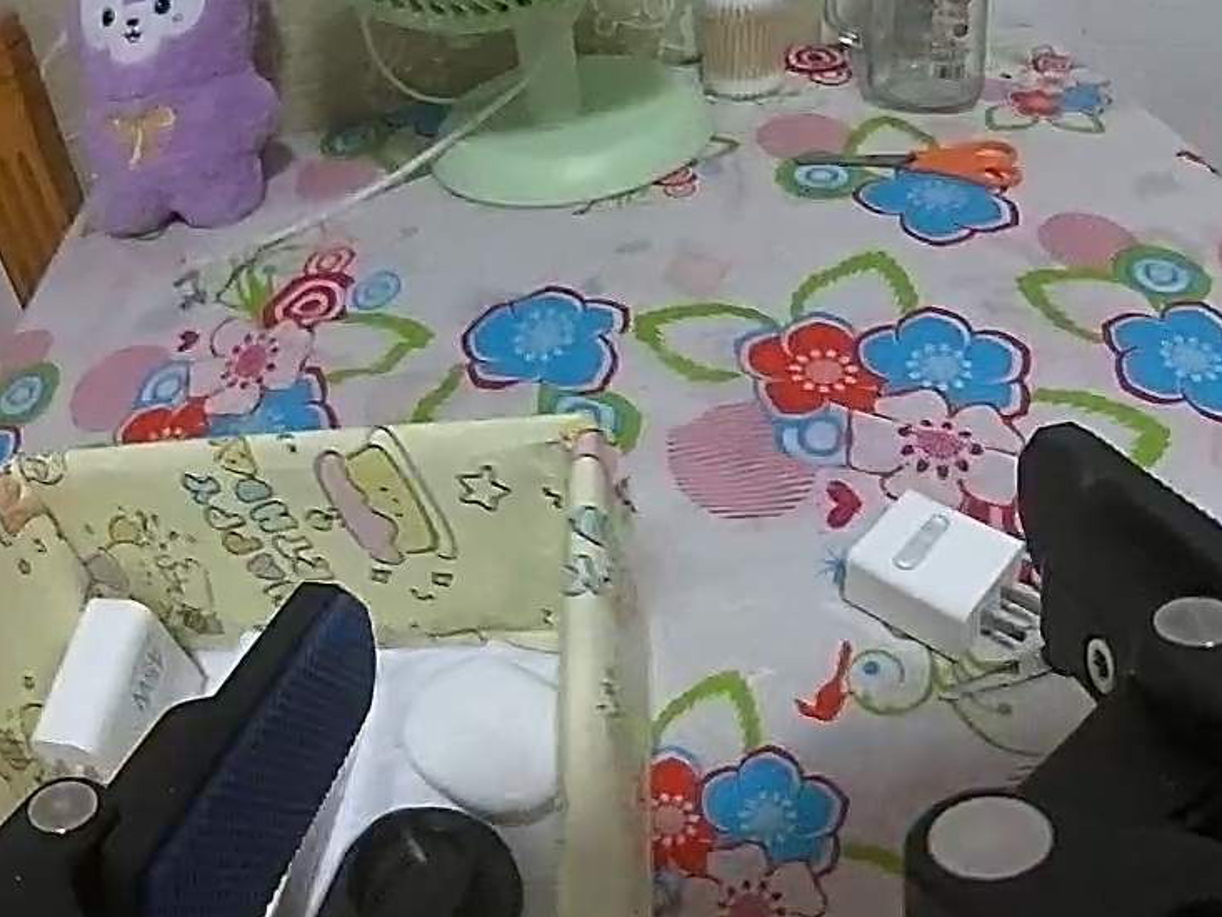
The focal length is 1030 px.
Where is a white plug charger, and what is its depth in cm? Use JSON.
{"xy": [944, 577], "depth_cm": 30.6}
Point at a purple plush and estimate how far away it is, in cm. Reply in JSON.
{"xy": [175, 97], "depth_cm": 51.9}
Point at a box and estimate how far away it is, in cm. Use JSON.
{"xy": [472, 532], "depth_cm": 27.7}
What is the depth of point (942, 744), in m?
0.28
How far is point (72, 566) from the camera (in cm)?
26.7
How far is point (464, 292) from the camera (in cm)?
48.9
